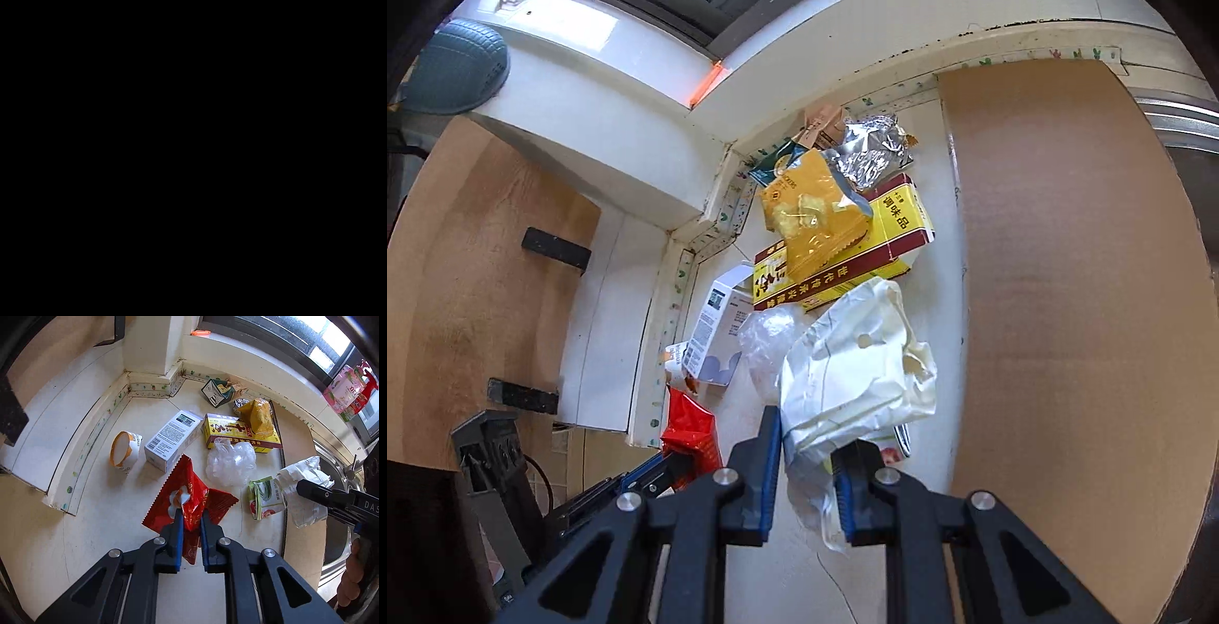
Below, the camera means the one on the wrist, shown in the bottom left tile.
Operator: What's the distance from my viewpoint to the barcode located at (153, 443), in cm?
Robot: I'd estimate 17.4 cm.
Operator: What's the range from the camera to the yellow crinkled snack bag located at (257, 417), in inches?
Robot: The depth is 7.4 in.
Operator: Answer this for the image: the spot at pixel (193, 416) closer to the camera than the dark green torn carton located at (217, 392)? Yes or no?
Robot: Yes.
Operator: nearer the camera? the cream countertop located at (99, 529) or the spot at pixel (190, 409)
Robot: That's the cream countertop located at (99, 529).
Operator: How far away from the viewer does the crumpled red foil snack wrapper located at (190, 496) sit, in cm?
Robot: Looks like 11.8 cm.
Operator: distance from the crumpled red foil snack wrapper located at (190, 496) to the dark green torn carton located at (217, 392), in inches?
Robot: Straight line: 8.7 in.
